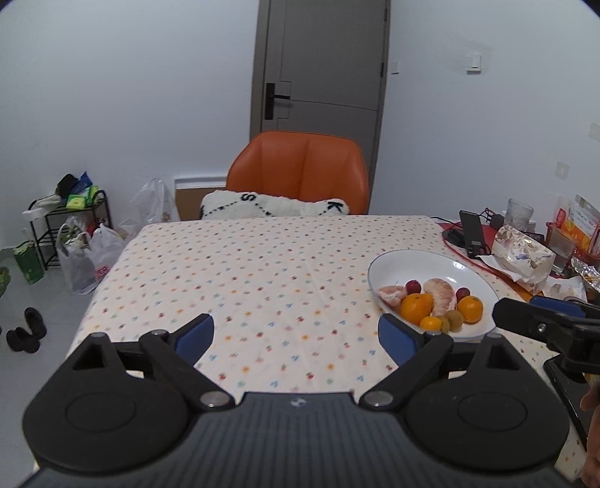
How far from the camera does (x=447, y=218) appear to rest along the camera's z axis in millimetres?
1226

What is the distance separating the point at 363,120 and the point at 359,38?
0.598 meters

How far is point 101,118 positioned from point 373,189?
1955mm

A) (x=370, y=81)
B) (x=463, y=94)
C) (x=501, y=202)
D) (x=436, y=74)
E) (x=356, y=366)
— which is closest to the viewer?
(x=356, y=366)

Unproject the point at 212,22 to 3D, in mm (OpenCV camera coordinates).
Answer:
(-516, -1386, 1208)

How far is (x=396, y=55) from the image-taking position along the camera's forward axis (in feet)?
4.645

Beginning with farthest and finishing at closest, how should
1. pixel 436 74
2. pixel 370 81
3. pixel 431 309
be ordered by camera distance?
pixel 370 81
pixel 436 74
pixel 431 309

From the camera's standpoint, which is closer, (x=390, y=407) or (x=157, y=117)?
(x=390, y=407)

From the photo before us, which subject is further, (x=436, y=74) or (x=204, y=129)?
(x=204, y=129)

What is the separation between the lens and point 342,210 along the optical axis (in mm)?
824

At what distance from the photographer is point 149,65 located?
124.8 centimetres

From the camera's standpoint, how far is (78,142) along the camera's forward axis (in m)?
1.324

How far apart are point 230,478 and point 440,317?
1.104ft

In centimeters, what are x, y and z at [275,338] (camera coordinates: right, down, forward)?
(-2.6, 10.0, 31.1)

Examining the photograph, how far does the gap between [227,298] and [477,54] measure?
136.0cm

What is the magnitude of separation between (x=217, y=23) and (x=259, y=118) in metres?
0.706

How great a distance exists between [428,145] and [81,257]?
2.012 meters

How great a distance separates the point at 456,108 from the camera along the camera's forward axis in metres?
1.051

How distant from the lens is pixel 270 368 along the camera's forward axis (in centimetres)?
27.1

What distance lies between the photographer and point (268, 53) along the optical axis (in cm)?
138.2

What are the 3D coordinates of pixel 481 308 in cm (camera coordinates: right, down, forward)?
(25.2, 7.8, 31.8)

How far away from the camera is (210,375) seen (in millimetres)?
255

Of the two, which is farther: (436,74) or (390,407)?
(436,74)
